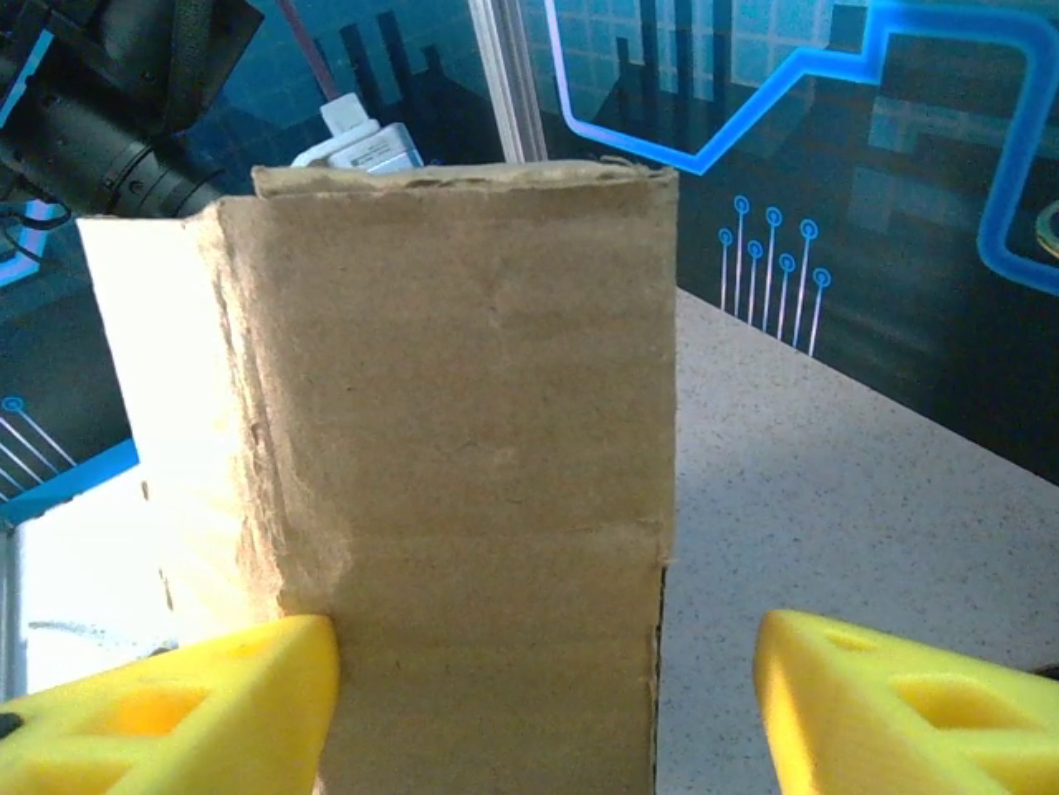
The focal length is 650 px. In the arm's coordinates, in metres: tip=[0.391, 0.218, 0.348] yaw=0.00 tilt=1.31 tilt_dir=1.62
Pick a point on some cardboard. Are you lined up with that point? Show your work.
Cardboard: pixel (399, 390)
Going straight down, the gripper lands at: (541, 644)
Error right in the image ≈ -0.010 m
Error up in the image ≈ 0.014 m
Image right, in the arm's axes = (cos(yaw), sin(yaw)) = (cos(0.00), sin(0.00)) = (1.000, 0.000)
Image up, in the arm's axes = (-sin(yaw), cos(yaw)) = (0.000, 1.000)
Move = error right × image right + error up × image up = -0.010 × (1.000, 0.000) + 0.014 × (0.000, 1.000) = (-0.010, 0.014) m
Target = tip + move = (0.391, 0.218) + (-0.010, 0.014) = (0.381, 0.232) m
Length of the move = √((-0.010)² + 0.014²) = 0.017 m
Lined up (within 0.02 m)? 0.017 < 0.02, so yes
